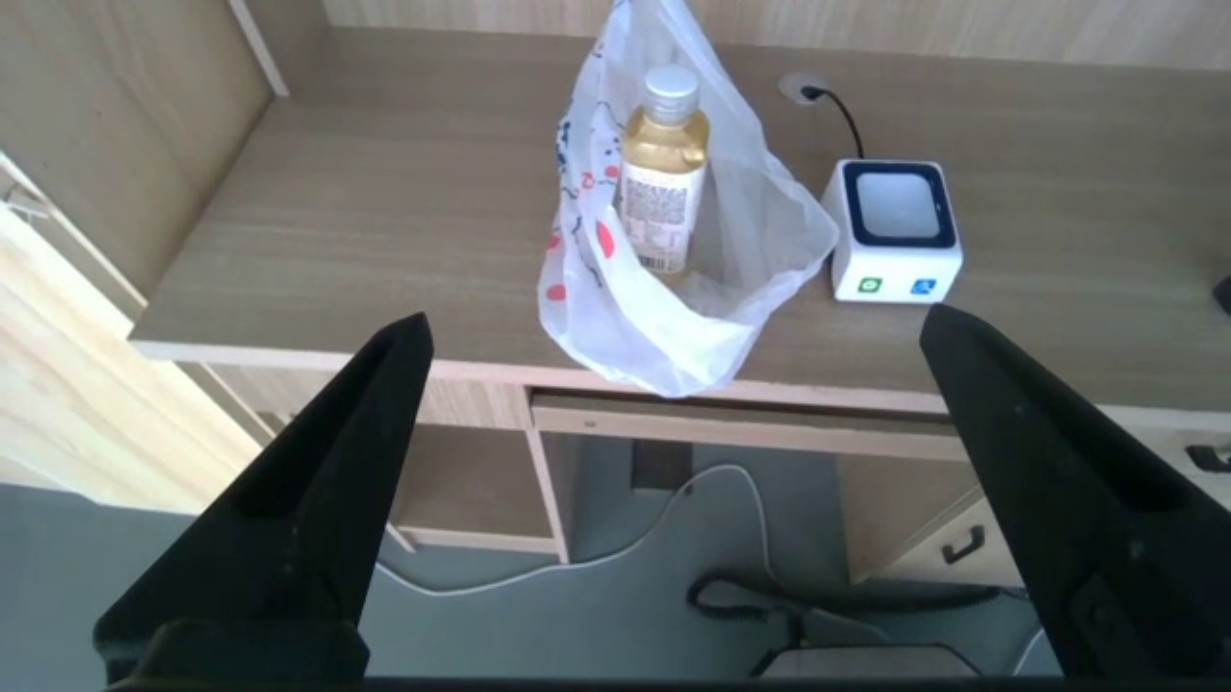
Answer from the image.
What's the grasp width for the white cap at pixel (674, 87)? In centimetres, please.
It measures about 3.5 cm.
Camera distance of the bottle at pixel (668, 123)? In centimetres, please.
41.3 cm, roughly.
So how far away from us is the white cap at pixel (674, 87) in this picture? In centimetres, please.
I'd estimate 40.0 cm.
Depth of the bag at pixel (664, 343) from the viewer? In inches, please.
It's about 16.9 in away.
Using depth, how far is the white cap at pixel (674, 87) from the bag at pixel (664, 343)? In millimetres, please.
Just about 162 mm.
